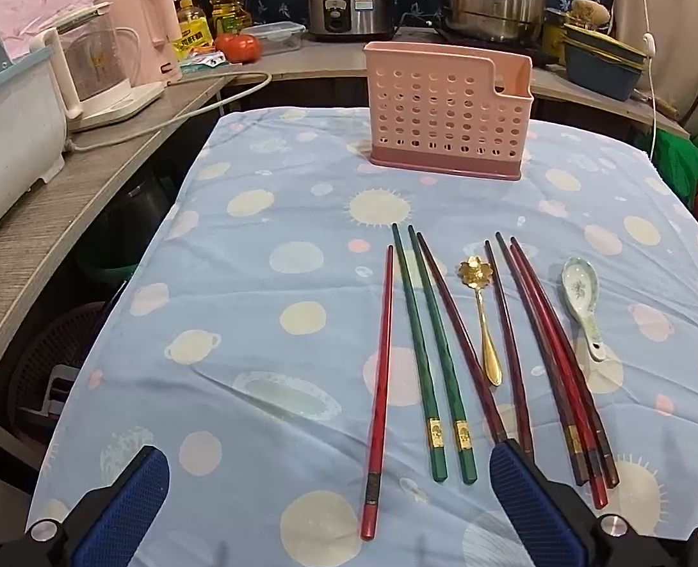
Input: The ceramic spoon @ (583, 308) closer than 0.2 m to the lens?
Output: No
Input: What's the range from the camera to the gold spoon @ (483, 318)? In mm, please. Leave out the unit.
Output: 288
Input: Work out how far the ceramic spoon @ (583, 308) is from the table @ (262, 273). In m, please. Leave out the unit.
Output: 0.273
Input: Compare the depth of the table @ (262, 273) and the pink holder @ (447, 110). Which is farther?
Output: pink holder
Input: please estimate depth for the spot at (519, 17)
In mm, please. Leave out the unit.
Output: 744
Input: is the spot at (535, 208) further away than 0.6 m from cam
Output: No
